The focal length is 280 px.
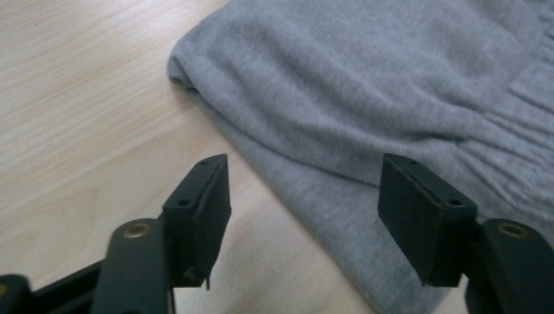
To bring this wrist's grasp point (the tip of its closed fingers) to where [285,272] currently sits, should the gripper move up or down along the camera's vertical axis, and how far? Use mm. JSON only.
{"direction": "down", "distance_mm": 41}

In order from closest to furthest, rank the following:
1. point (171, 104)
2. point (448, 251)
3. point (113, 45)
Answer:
1. point (448, 251)
2. point (171, 104)
3. point (113, 45)

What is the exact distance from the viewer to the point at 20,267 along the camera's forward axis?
12.0 cm

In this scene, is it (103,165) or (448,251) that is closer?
(448,251)

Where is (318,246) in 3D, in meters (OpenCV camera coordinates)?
(0.018, 0.040, 0.126)

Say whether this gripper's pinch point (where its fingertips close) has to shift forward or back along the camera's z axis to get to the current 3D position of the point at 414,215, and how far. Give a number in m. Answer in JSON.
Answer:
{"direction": "back", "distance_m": 0.038}

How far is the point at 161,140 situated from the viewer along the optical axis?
149 millimetres

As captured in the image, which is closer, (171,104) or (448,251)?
(448,251)

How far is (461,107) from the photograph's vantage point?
113mm

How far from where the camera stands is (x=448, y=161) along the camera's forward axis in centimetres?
10.9

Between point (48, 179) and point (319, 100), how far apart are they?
0.450ft

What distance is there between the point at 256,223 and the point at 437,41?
0.13 meters

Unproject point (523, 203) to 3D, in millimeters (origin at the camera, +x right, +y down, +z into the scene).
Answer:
(85, 16, 97)

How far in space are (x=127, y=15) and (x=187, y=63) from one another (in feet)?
0.29

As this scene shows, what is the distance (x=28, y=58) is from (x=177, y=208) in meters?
0.19

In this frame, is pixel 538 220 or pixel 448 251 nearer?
pixel 448 251

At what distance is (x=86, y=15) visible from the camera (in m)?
0.20

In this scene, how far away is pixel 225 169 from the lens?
0.09 m

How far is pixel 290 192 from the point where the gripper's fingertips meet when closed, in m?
0.03

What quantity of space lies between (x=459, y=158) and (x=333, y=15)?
0.10 m

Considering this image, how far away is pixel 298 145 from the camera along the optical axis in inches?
5.39

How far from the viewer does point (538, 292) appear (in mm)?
48

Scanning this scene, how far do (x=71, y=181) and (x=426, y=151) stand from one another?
6.34 inches

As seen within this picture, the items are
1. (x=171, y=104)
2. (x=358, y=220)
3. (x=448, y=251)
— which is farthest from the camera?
(x=171, y=104)

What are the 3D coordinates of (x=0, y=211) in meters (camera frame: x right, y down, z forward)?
(-0.128, 0.025, 0.130)

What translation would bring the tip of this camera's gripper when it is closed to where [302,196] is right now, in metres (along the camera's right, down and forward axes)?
(0.002, 0.011, 0.022)

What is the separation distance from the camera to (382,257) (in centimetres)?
11.9
